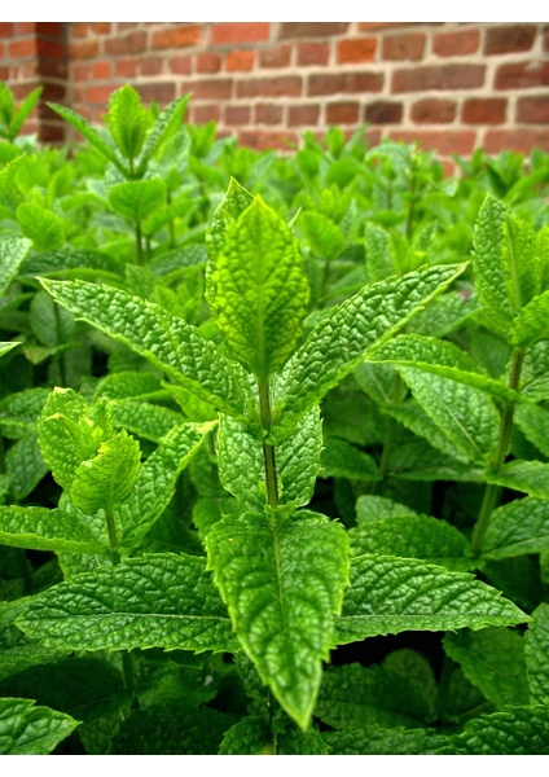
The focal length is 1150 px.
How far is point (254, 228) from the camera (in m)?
0.651
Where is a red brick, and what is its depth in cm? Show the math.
Location: (438, 78)
Edge pixels: (392, 82), (483, 74)
Apparent size = √((483 - 392)² + (82 - 74)²) = 91 px
Actual size ≈ 21.5 cm
Depth = focal length × actual size / apparent size = 1150 × 21.5 / 91 = 271.7 cm
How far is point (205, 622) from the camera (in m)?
0.736
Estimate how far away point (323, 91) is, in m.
2.917
